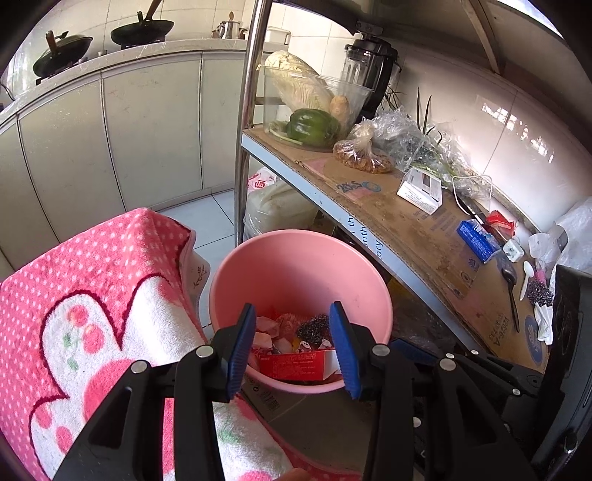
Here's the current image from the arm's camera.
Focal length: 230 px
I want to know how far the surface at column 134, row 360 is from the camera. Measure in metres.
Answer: Depth: 0.147 metres.
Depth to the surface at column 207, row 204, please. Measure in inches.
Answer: Roughly 41.6 inches.
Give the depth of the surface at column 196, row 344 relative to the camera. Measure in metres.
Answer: Close to 0.168 metres.
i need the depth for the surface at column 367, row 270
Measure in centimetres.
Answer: 31.2 centimetres or so.
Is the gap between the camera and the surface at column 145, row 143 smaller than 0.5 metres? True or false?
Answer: false
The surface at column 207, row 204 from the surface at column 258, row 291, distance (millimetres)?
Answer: I get 836 millimetres.
